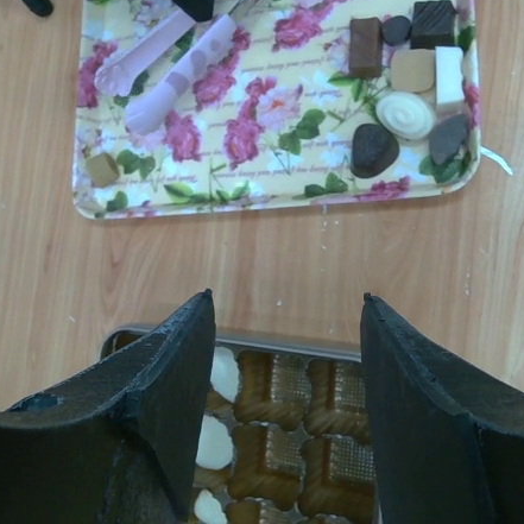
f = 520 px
(1) Of the tan cube and the chocolate, which one is farther from the camera?
Solution: the tan cube
(2) Determine the physical width of the chocolate.
Solution: 1 inch
(3) Please report the distance between the lens and the floral tray.
Solution: 14 inches
